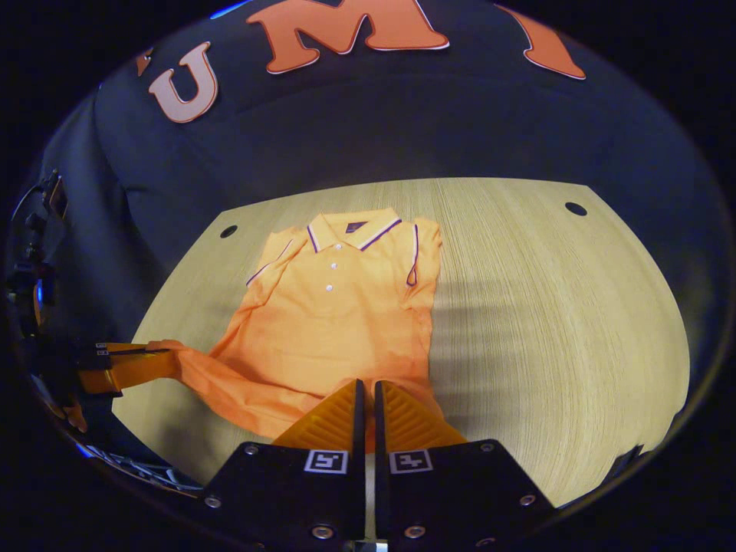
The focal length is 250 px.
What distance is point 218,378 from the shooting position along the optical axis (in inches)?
7.06

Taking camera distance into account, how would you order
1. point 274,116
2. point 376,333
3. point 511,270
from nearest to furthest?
point 376,333 < point 511,270 < point 274,116

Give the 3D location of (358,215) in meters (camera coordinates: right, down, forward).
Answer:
(-0.018, -0.132, 0.457)

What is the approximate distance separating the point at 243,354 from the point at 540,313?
0.378 metres

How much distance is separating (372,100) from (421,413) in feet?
1.784

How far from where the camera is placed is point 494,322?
0.257 meters

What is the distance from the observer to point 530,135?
1.189ft

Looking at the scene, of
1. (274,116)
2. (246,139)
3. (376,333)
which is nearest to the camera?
(376,333)

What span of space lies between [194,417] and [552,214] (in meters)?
0.716

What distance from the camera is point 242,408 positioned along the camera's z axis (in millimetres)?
170

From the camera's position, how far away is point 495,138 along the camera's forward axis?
1.315 feet

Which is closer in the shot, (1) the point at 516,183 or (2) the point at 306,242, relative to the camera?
(2) the point at 306,242

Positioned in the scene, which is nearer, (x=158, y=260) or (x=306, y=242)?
(x=306, y=242)

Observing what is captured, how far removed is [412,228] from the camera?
38.3cm

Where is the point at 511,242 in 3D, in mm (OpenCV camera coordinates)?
(228, -61, 341)

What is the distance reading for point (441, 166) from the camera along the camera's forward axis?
0.502 meters

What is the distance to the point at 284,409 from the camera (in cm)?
17.3

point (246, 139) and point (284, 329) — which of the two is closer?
point (284, 329)

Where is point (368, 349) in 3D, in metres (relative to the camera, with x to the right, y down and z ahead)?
(0.001, 0.092, 0.259)

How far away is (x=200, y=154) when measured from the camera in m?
0.480

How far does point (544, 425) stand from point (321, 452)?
23.8 cm

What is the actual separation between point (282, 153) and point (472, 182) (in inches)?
18.02

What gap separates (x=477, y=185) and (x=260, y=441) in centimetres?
64.0
